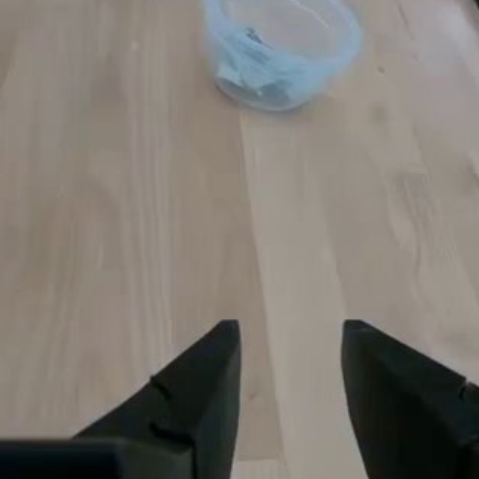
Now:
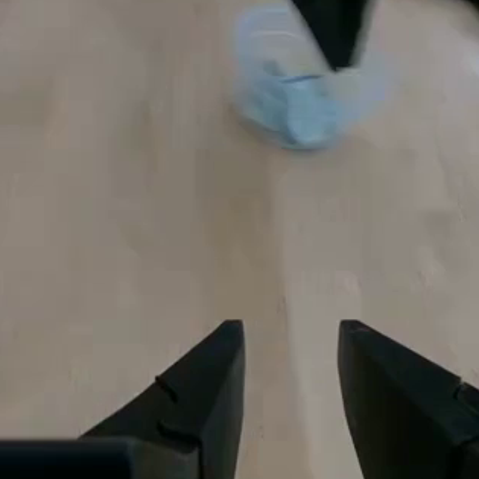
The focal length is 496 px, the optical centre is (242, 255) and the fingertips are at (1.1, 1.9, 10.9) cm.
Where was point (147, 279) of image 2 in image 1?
[115, 256]
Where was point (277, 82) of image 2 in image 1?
[249, 42]
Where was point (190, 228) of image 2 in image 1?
[160, 199]
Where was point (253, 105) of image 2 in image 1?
[225, 63]
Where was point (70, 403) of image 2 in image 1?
[35, 384]
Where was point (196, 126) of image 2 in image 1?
[166, 87]
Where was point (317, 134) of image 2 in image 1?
[290, 98]
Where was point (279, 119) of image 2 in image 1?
[251, 81]
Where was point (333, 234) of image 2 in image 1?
[305, 202]
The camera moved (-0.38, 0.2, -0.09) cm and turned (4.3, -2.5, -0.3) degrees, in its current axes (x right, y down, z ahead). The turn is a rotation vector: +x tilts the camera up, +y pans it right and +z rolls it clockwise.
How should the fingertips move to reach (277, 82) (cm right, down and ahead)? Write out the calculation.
Same point in image 1: (249, 42)
Lens distortion: small
Corrected for the turn = (249, 42) rotated by (-4.3, 2.5, 0.3) degrees = (271, 85)
Shift in x = 271 − 277 = -6 px, too small to triangulate
Estimated depth ≈ 30.0 cm
Right of the camera = (x − centre x) × depth / focal length = (277 − 242) × 30.0 / 496 = 2.1 cm
Down from the camera = (y − centre y) × depth / focal length = (82 − 255) × 30.0 / 496 = -10.5 cm
From the fingertips = (right, down, depth) − fingertips = (2.1, -10.5, 30.0) − (1.1, 1.9, 10.9) = (1.0, -12.4, 19.1) cm
Between the fingers? no
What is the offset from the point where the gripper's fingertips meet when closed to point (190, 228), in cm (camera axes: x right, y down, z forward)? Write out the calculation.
Same point in image 1: (160, 199)
Lens distortion: small
Corrected for the turn = (160, 199) rotated by (-4.3, 2.5, 0.3) degrees = (183, 236)
Shift in y = 236 − 228 = 8 px, too small to triangulate
Estimated depth ≈ 27.8 cm
Right of the camera = (x − centre x) × depth / focal length = (190 − 242) × 27.8 / 496 = -2.9 cm
Down from the camera = (y − centre y) × depth / focal length = (228 − 255) × 27.8 / 496 = -1.5 cm
From the fingertips = (right, down, depth) − fingertips = (-2.9, -1.5, 27.8) − (1.1, 1.9, 10.9) = (-4.0, -3.4, 16.9) cm
Between the fingers? no
